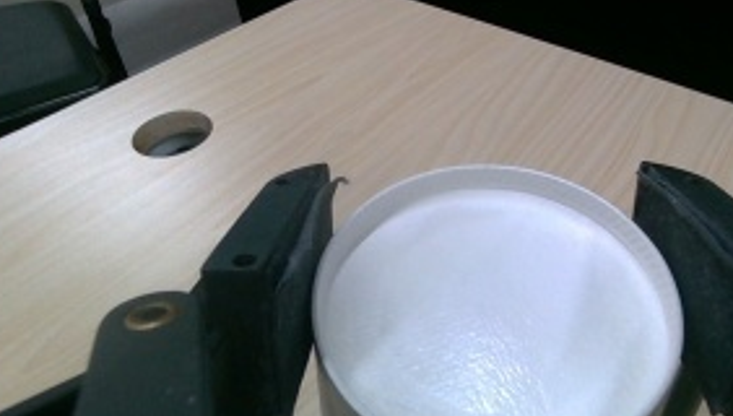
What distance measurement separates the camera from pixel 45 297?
28.9 cm

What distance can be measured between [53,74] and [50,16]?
203mm

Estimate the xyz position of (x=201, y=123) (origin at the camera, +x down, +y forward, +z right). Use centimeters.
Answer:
(-5.6, 38.3, -10.7)

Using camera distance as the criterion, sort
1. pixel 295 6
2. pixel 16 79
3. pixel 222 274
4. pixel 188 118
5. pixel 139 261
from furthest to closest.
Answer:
1. pixel 16 79
2. pixel 295 6
3. pixel 188 118
4. pixel 139 261
5. pixel 222 274

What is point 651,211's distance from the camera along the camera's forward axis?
0.300 ft

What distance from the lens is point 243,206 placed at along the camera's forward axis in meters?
0.324

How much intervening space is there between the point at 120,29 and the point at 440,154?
55.84 inches

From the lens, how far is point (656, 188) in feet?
0.296

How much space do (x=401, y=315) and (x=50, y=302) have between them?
0.852ft

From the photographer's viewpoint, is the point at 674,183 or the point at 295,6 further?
the point at 295,6

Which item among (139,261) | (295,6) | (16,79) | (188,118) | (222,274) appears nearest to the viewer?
(222,274)

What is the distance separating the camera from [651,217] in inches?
3.60

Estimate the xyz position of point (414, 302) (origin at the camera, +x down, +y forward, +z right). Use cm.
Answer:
(1.3, 8.0, 0.7)

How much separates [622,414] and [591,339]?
0.036ft

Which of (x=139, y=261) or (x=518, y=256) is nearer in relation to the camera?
(x=518, y=256)

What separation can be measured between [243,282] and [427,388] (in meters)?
0.026

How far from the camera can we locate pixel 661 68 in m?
0.946

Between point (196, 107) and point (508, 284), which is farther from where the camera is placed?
point (196, 107)

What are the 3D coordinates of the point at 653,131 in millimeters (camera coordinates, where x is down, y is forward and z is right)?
(-49, 344, 185)

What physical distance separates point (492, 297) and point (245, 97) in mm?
349

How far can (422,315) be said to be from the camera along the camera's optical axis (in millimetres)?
79

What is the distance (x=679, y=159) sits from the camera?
1.056ft

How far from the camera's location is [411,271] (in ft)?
0.275
